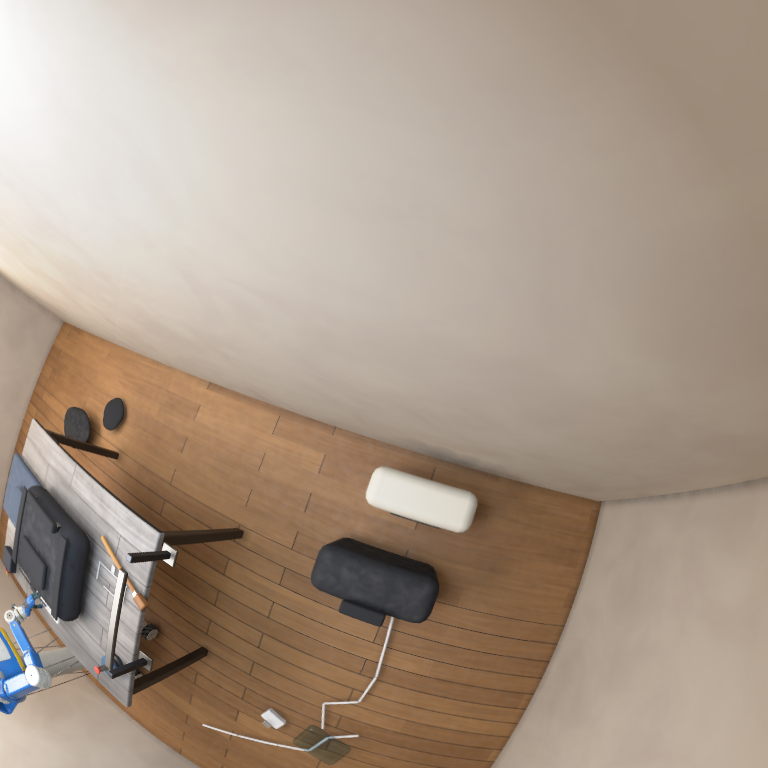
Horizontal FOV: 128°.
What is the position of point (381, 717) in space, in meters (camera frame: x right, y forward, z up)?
(-0.013, 1.232, -1.793)

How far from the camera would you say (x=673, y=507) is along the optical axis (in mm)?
917

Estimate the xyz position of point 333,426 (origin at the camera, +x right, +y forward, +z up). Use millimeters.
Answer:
(-271, 1827, -228)

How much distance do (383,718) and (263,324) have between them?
2013mm

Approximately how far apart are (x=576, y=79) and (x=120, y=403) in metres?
2.79

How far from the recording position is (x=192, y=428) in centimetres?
190.8

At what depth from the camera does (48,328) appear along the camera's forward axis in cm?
230.7

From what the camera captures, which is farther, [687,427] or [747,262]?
[687,427]

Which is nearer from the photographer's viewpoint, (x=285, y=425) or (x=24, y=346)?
(x=285, y=425)

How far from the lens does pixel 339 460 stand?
1.76 metres

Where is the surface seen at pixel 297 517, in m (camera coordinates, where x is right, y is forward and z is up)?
(-0.454, 1.675, -0.700)

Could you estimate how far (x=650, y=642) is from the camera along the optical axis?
27.19 inches

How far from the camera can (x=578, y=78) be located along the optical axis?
128 millimetres

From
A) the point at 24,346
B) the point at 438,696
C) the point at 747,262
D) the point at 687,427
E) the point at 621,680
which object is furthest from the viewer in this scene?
the point at 24,346

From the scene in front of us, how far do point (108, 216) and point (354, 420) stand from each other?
3.886 ft

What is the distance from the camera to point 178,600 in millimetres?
1538

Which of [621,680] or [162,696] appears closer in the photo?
[621,680]

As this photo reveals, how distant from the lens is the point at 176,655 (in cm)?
140.2

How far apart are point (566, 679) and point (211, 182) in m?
2.06

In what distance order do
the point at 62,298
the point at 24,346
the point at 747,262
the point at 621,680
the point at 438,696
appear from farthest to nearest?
the point at 24,346, the point at 62,298, the point at 438,696, the point at 621,680, the point at 747,262

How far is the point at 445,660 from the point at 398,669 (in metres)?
0.25

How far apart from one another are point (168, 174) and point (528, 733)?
2.37m

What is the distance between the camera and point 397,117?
207mm
